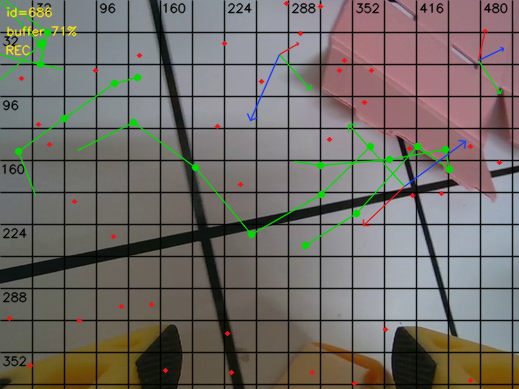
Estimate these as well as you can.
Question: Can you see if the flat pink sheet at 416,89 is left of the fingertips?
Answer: No.

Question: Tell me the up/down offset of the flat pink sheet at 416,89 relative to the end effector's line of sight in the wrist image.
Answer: 5.1cm up.

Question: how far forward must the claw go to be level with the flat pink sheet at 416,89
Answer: 11.5cm.

